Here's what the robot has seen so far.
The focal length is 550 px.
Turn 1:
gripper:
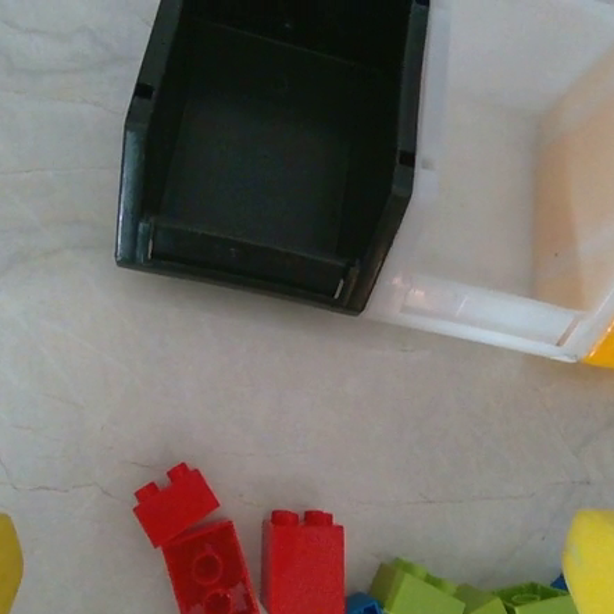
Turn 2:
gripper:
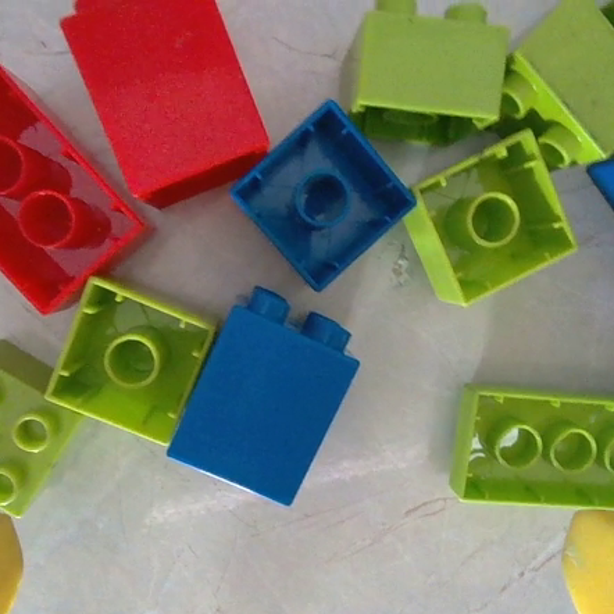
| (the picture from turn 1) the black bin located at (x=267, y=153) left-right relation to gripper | left |
